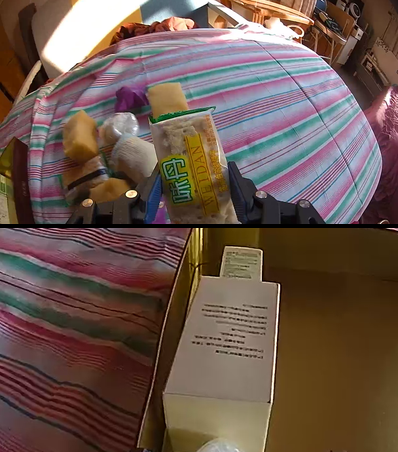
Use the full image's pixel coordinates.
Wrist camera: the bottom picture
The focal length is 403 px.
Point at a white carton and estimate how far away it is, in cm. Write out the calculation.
Position in the image: (226, 359)
Edge pixels: (173, 362), (274, 372)
Apparent size = sqrt((274 - 173)^2 + (372 - 362)^2) = 101 px
Physical size: about 4.9 cm
Depth = focal length * physical size / apparent size = 403 * 4.9 / 101 = 19.6 cm
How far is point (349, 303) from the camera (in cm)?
32.6
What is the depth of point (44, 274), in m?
0.32
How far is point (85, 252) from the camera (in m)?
0.35
